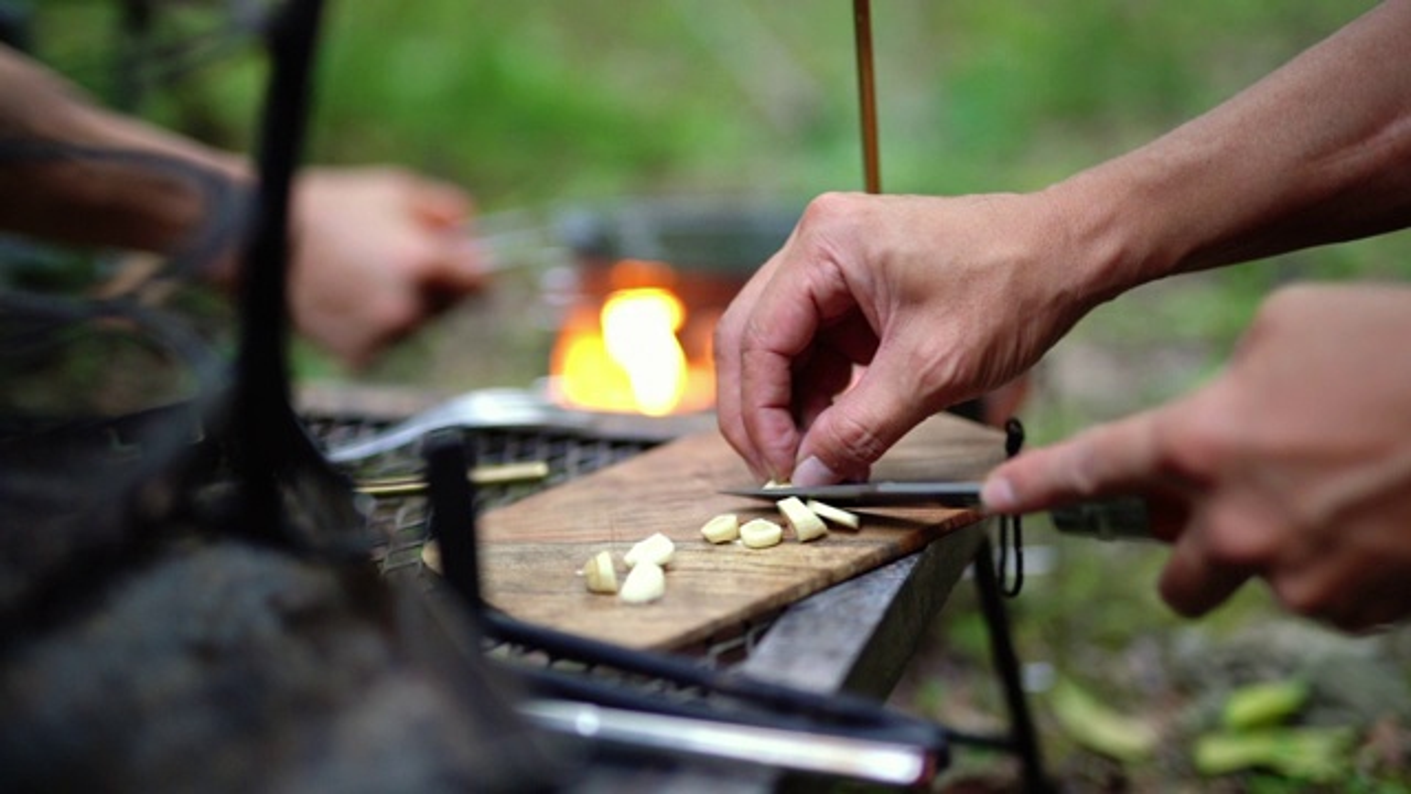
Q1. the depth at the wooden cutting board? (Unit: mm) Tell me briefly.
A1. The z-distance from the camera to the wooden cutting board is 812 mm.

